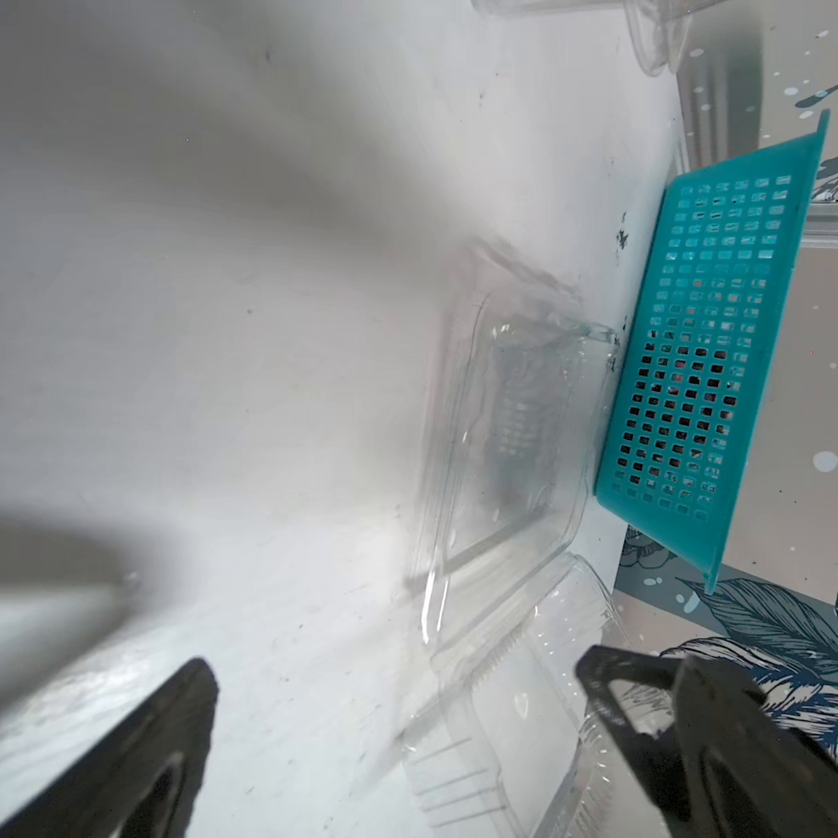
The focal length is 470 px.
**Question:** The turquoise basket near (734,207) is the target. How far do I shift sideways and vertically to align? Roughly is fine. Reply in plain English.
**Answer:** Approximately 0.23 m to the right and 0.05 m up.

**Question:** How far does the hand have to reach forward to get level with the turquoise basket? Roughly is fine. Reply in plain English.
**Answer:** Approx. 0.34 m.

